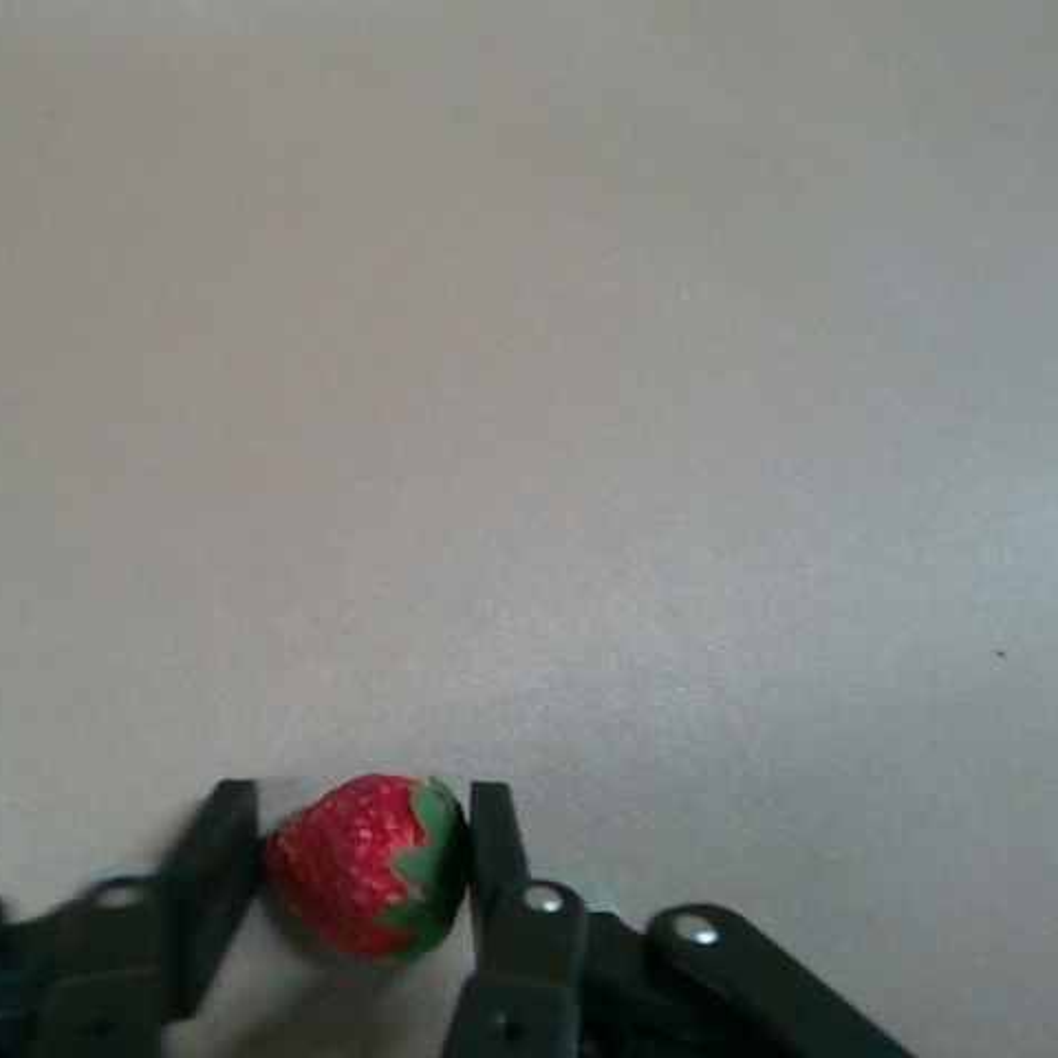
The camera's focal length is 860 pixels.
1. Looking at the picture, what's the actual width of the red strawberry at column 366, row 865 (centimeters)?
Around 3.1 centimeters.
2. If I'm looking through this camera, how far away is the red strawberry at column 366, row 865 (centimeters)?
Around 13.5 centimeters.
